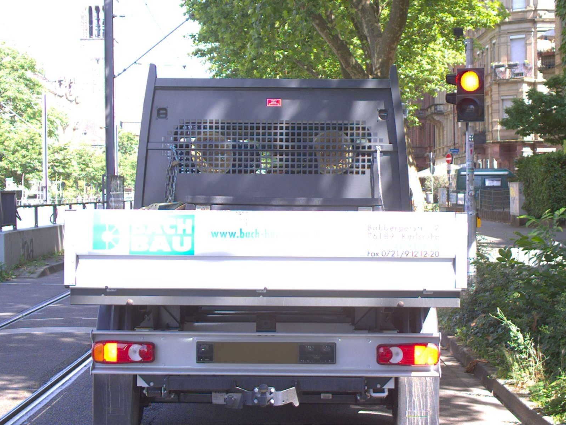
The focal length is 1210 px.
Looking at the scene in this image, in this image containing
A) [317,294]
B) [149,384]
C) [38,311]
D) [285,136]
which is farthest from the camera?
[38,311]

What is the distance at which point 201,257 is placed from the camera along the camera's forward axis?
624 centimetres

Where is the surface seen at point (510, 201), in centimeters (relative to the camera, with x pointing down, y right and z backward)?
(-46, 988, -5246)

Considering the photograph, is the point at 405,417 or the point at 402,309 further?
the point at 405,417

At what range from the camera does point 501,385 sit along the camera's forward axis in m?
9.19

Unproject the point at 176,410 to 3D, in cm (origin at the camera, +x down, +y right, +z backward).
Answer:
(110, -60, -679)

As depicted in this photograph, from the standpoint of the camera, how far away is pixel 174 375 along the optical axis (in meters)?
6.66

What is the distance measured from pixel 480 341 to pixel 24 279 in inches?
452

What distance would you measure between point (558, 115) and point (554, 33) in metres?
39.1

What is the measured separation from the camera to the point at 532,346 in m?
8.69

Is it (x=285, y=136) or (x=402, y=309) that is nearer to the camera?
(x=402, y=309)

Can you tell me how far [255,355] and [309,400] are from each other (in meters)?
0.87

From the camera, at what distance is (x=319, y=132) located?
8.69 m

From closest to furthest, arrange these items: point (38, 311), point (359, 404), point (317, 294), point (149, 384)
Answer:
point (317, 294) → point (149, 384) → point (359, 404) → point (38, 311)

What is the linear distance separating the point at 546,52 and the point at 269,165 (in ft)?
239

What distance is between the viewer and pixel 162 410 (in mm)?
7630

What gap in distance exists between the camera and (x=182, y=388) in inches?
258

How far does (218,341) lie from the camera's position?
6.61m

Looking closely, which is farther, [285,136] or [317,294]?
[285,136]

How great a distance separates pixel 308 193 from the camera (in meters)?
8.64

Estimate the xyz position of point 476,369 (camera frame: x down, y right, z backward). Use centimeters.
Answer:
(130, 160, -1005)

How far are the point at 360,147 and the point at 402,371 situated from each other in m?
2.42

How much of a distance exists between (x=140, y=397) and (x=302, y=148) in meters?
2.60
